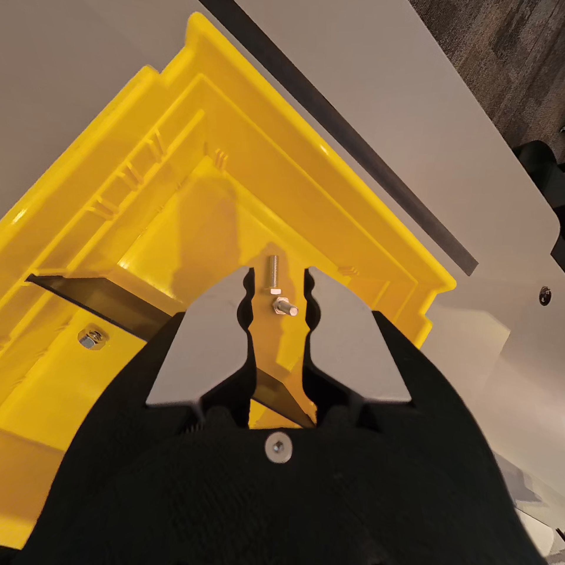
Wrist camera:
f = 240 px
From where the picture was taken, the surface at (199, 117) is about 15.4 centimetres away.
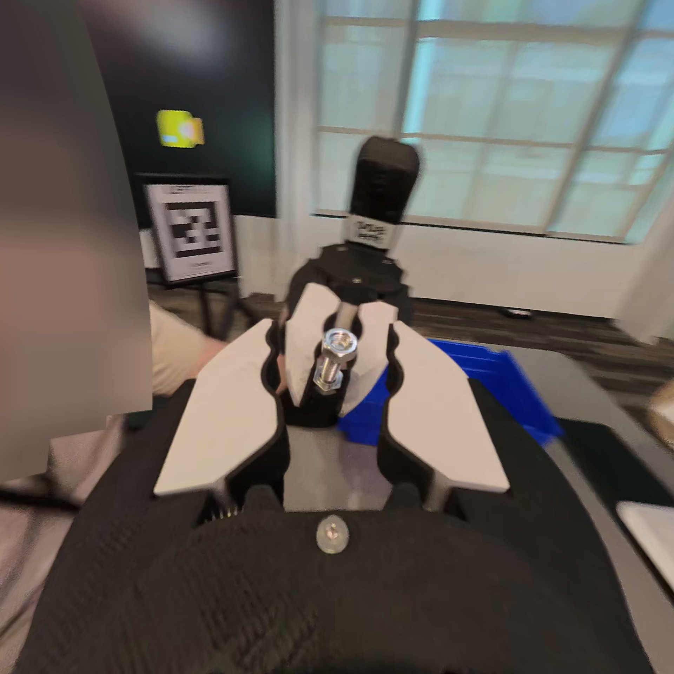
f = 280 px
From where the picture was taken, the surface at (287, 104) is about 227.8 centimetres away.
